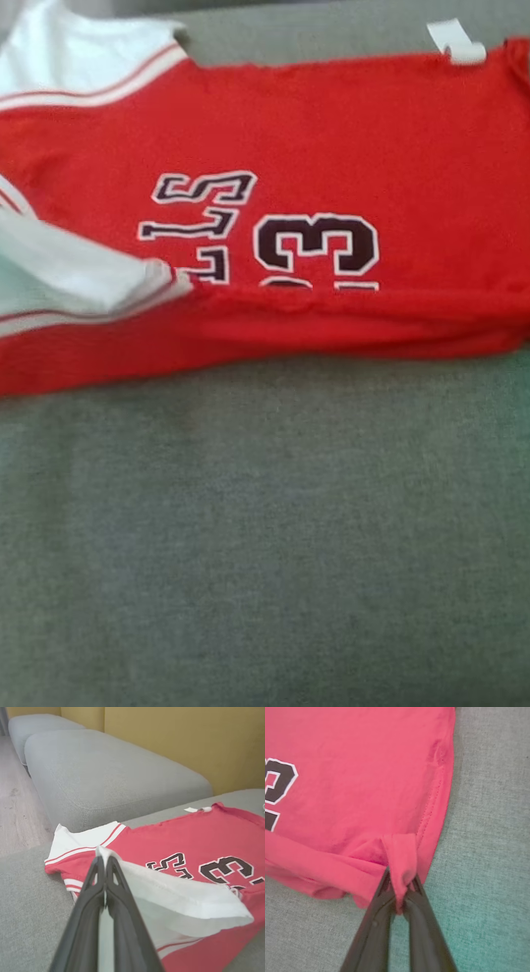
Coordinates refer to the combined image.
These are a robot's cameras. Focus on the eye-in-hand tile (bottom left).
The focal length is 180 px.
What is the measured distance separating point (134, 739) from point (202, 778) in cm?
59.6

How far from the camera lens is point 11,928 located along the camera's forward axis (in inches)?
7.08

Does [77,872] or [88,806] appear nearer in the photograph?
[77,872]

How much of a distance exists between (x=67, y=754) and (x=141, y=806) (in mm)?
447

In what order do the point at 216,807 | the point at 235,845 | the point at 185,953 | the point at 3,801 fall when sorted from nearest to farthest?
1. the point at 185,953
2. the point at 235,845
3. the point at 216,807
4. the point at 3,801

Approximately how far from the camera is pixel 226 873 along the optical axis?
0.28m

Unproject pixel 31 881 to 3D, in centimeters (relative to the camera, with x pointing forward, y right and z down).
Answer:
(23.6, -14.3, 6.0)

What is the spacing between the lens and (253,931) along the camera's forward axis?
21.5cm

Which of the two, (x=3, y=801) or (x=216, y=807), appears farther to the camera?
(x=3, y=801)

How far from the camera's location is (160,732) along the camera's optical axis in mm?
943

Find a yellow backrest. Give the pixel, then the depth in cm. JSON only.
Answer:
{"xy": [200, 740], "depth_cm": 78.2}

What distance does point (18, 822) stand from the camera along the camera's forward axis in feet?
3.05

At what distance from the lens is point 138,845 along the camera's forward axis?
0.31m

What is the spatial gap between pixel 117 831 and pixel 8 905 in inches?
8.13

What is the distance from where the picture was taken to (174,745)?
890mm

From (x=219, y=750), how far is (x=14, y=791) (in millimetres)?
1265

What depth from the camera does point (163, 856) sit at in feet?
0.97

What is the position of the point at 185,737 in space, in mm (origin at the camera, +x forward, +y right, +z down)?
(831, 227, -442)
